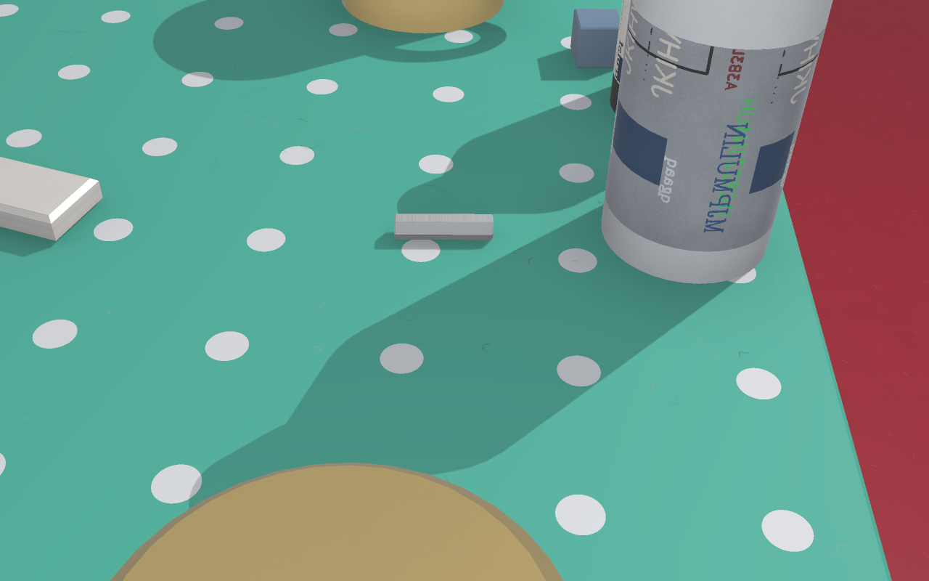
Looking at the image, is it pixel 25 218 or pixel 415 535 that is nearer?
pixel 415 535

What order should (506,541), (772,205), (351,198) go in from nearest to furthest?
(506,541)
(772,205)
(351,198)

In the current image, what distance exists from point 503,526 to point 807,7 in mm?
221

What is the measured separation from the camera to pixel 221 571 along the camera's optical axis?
0.153m

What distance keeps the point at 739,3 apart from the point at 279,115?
226mm

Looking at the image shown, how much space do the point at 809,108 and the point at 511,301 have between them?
2.113m

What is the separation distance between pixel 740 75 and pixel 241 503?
0.745 ft

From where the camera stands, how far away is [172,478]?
306 mm

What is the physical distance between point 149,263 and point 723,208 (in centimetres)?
20.7

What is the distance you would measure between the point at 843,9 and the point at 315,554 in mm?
2841

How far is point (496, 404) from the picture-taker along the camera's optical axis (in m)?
0.332

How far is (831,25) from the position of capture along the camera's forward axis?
8.620 feet

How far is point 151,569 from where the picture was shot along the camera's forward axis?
153mm

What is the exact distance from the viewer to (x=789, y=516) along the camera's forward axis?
0.986ft

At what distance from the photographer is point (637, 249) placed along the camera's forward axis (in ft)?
1.252

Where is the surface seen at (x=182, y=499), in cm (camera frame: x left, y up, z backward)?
(8.2, -6.0, -30.0)

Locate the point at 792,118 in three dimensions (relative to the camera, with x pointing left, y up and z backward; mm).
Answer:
(-109, 57, -346)

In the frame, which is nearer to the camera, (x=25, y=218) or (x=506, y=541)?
(x=506, y=541)

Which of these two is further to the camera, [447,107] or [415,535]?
[447,107]

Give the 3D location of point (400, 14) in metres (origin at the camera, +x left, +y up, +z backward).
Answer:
(0.032, 0.139, -0.524)

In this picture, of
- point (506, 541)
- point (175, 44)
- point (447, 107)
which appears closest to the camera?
point (506, 541)

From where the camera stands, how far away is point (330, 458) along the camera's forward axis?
31.3 cm

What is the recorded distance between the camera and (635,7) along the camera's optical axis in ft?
1.117
